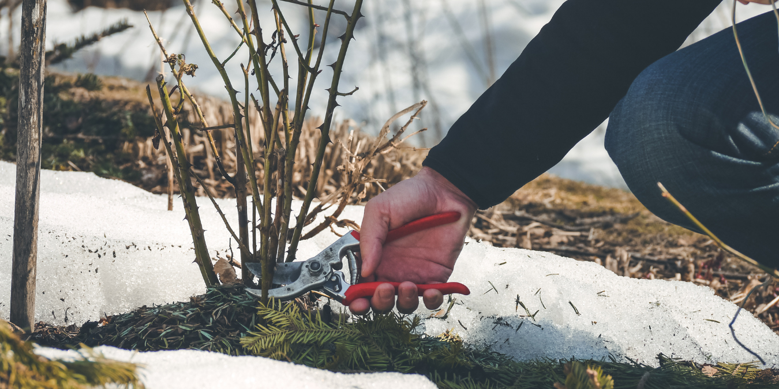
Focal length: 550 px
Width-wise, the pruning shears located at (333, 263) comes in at sixty-two millimetres.
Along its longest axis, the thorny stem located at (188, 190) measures one hundred ninety-nine millimetres.
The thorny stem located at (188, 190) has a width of ten millimetres.
